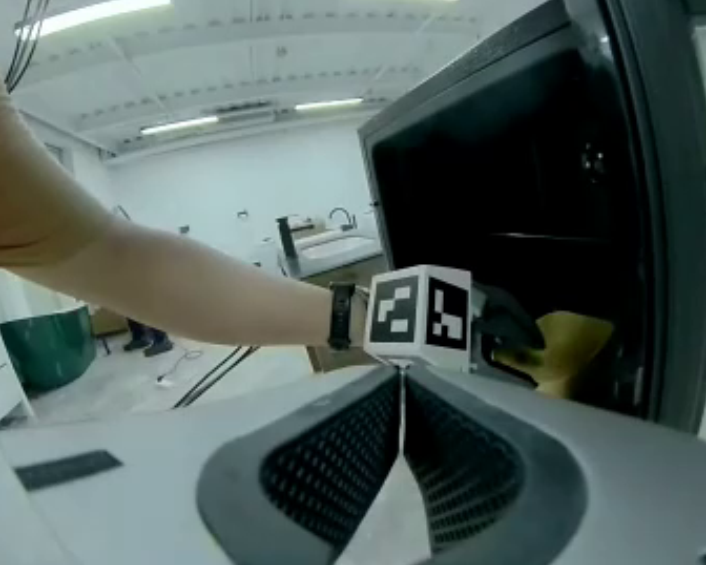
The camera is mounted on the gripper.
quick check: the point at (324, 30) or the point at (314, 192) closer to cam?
The point at (324, 30).

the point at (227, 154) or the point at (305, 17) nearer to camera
The point at (305, 17).

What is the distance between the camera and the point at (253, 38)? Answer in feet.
9 ft.

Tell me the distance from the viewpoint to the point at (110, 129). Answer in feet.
12 ft.

